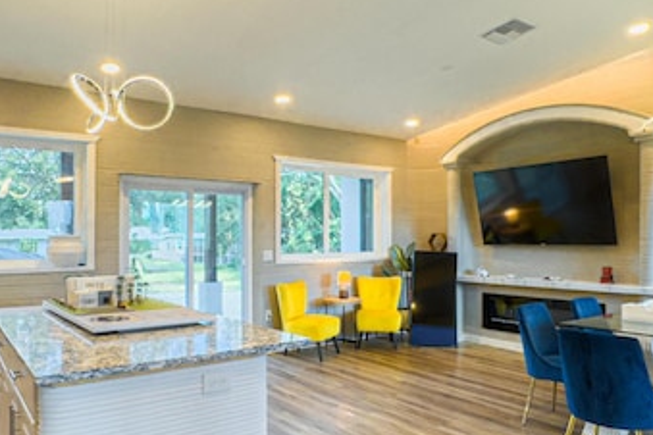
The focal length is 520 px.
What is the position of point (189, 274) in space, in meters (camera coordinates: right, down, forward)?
(-1.55, 0.66, 5.78)

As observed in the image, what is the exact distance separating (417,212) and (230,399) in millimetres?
5983

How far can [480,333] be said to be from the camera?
268 inches

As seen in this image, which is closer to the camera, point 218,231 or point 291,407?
point 291,407

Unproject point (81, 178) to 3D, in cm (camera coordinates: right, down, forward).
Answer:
(-238, -37, 504)

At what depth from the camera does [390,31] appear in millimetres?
4550

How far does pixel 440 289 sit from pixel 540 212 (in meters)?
1.51

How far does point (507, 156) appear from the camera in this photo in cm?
694

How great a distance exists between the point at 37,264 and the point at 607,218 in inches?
231

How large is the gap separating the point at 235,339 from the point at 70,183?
3.66m

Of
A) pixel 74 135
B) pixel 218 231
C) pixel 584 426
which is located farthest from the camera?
pixel 218 231

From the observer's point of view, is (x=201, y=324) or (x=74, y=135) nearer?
(x=201, y=324)

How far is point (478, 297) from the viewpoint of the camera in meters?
6.89

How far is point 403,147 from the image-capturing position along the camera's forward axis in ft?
25.5

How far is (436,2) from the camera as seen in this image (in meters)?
4.14

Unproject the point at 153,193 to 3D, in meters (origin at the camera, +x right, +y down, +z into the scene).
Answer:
(-1.87, -0.24, 5.58)

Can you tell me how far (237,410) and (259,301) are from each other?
13.4ft

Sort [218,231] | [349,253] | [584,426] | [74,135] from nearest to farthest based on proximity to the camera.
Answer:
[584,426], [74,135], [218,231], [349,253]

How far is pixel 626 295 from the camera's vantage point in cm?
558

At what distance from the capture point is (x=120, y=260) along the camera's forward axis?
17.1ft

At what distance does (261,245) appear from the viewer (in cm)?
617

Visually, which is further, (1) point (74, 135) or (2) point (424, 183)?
(2) point (424, 183)

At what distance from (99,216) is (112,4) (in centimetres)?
212
